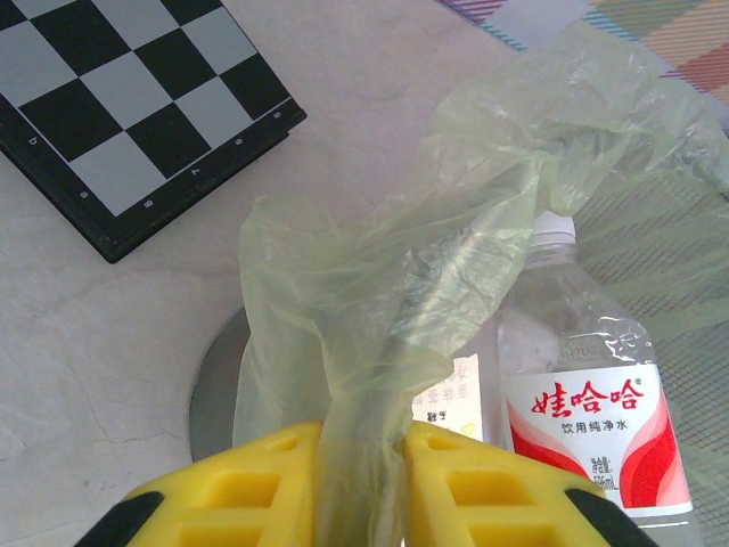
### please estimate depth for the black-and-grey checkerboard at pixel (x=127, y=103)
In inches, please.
11.4 inches

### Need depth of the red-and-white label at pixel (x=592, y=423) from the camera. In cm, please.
15.2 centimetres

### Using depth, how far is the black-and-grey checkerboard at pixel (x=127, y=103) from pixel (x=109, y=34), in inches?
1.8 inches

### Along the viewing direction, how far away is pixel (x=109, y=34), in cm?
28.9 centimetres

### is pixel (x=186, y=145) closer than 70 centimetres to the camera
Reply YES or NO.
YES

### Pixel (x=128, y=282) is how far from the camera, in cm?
31.6 centimetres

